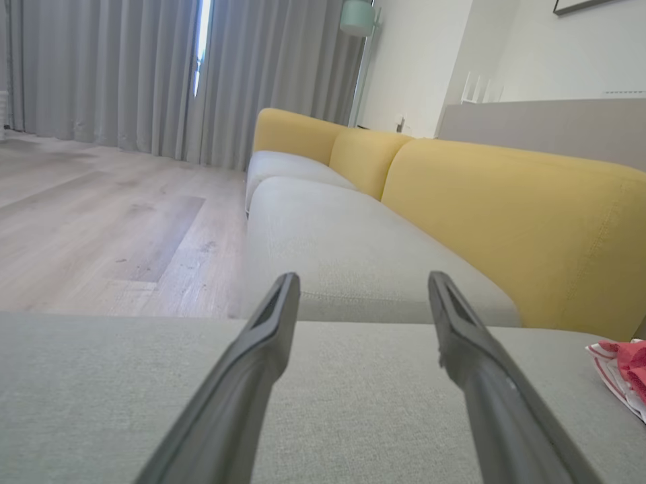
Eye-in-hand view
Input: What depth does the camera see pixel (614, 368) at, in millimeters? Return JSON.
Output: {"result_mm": 339}
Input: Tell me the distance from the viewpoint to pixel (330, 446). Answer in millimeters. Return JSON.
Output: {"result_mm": 217}
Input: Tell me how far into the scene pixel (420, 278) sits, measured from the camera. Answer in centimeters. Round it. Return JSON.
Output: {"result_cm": 64}
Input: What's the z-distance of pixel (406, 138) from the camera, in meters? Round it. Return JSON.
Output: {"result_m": 1.66}
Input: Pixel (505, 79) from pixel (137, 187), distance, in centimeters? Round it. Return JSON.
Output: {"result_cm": 223}
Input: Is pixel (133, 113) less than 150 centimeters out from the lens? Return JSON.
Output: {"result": false}
